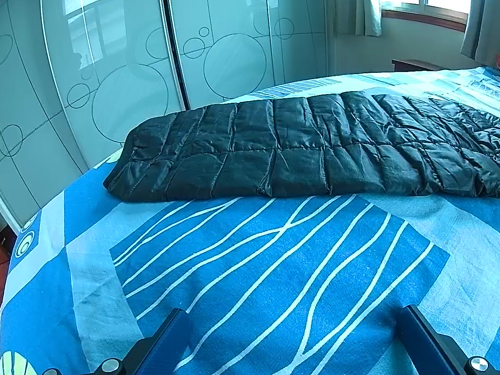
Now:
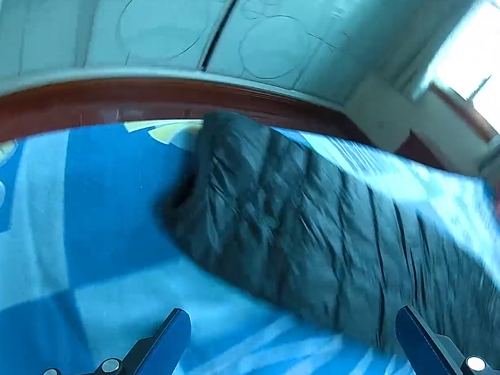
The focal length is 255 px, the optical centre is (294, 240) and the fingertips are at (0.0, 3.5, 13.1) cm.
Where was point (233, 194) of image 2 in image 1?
[149, 157]
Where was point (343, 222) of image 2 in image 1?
[235, 129]
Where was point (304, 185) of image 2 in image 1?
[200, 126]
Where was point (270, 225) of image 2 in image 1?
[170, 158]
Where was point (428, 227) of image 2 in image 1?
[353, 97]
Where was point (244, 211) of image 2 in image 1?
[153, 161]
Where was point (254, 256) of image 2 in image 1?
[156, 178]
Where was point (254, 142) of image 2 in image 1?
[161, 125]
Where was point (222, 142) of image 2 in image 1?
[137, 136]
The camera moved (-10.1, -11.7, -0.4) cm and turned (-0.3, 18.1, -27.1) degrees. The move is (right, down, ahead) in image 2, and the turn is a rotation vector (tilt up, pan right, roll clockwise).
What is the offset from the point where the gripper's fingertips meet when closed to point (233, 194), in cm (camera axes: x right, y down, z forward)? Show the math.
Match in image 1: (149, 157)
Lens distortion: too large to triangulate
Estimated depth ~ 15.7 cm
Right of the camera ~ -3.9 cm
Down from the camera ~ -2.9 cm
Offset = (right, down, depth) - fingertips = (-3.9, -2.9, 15.7) - (0.0, 3.5, 13.1) = (-3.9, -6.4, 2.6) cm
Between the fingers? no
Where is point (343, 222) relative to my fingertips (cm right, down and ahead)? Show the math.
Match in image 1: (235, 129)
Lens distortion: too large to triangulate
Estimated depth ~ 19.4 cm
Right of the camera = (x - centre x) * depth / focal length = (343 - 294) * 19.4 / 255 = 3.7 cm
Down from the camera = (y - centre y) * depth / focal length = (222 - 240) * 19.4 / 255 = -1.4 cm
Offset = (right, down, depth) - fingertips = (3.7, -1.4, 19.4) - (0.0, 3.5, 13.1) = (3.7, -4.9, 6.3) cm
Between the fingers? no
